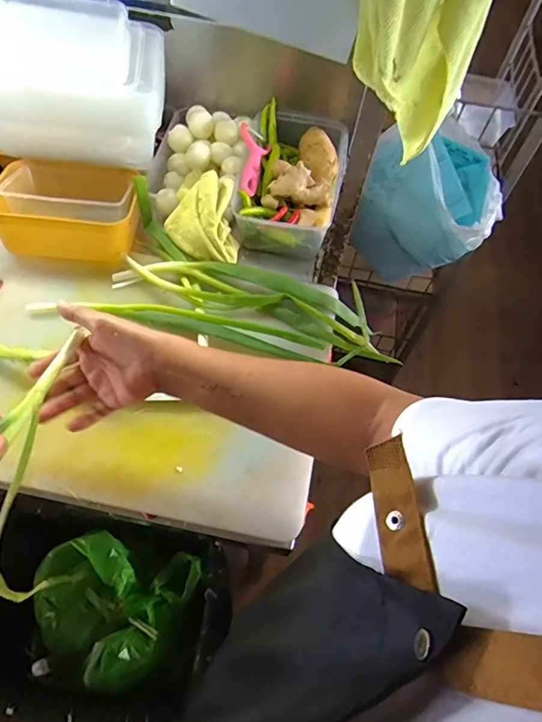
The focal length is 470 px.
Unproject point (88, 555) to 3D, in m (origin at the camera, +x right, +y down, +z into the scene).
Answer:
(-0.313, 0.335, 0.803)

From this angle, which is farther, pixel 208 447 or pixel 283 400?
pixel 208 447

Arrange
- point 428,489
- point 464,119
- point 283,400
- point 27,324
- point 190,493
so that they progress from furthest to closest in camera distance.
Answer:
point 464,119 > point 27,324 > point 190,493 > point 283,400 > point 428,489

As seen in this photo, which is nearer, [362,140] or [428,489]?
[428,489]

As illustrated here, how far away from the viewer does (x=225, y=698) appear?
1.019 ft

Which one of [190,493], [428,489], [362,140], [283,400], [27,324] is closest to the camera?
[428,489]

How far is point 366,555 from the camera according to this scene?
250 mm

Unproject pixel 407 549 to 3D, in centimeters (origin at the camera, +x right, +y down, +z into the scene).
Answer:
(6.9, 9.5, 23.5)

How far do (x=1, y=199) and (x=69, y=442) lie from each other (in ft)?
1.20

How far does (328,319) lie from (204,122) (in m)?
0.41

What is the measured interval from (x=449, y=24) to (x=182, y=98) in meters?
0.59

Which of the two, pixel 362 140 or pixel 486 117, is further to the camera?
pixel 486 117

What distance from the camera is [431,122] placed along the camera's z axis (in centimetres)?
45.3

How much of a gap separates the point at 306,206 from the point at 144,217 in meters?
0.25

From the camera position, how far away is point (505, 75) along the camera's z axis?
3.514 feet

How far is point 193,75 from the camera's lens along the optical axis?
2.609ft

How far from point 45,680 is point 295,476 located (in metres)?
0.56

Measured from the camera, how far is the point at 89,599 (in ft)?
2.63

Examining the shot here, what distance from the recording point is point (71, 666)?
75.9cm

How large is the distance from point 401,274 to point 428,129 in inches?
20.82

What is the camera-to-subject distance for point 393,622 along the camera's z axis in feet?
0.73

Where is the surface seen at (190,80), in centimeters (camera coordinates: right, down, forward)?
(-13.7, -48.1, 80.0)

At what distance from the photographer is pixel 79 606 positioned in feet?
2.59
